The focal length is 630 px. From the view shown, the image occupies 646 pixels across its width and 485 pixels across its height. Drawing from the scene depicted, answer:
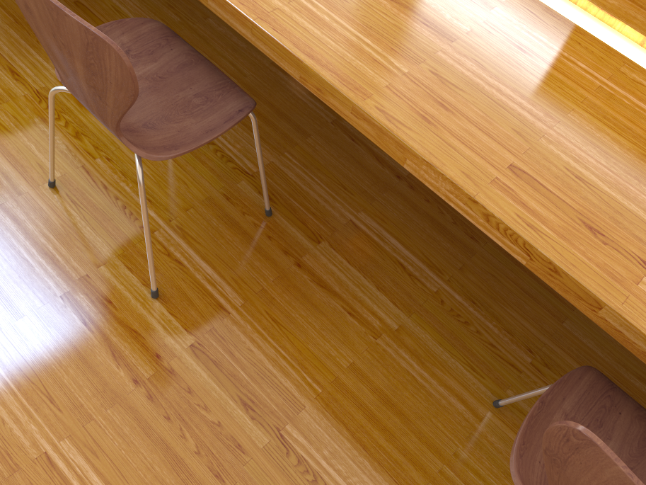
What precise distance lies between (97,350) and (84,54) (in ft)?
2.18

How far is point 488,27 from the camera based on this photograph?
119cm

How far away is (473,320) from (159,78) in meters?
0.92

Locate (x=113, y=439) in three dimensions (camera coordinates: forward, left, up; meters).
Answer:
(1.25, 0.42, -0.39)

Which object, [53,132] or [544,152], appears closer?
[544,152]

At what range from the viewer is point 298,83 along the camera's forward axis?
1.89m

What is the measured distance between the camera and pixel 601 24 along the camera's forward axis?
1.29m

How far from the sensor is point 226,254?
1.53 meters

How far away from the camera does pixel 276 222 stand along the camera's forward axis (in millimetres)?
1604

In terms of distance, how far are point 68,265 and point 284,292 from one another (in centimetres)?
51

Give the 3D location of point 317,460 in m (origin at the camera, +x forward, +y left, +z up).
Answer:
(1.30, 0.01, -0.45)

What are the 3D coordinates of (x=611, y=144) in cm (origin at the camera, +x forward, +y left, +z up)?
(107, -48, 16)

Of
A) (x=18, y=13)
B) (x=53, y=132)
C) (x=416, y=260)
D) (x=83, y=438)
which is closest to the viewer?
(x=83, y=438)

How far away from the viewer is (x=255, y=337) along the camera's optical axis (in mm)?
1423

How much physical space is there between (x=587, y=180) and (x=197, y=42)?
4.36 ft

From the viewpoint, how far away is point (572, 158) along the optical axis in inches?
40.6

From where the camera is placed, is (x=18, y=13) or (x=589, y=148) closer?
(x=589, y=148)

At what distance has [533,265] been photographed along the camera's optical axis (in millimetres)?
944

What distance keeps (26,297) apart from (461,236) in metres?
1.08

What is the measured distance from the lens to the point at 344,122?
1.84 m

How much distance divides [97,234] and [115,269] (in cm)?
11

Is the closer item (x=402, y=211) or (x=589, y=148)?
(x=589, y=148)

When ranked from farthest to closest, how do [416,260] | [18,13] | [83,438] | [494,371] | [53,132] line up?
[18,13], [416,260], [494,371], [53,132], [83,438]
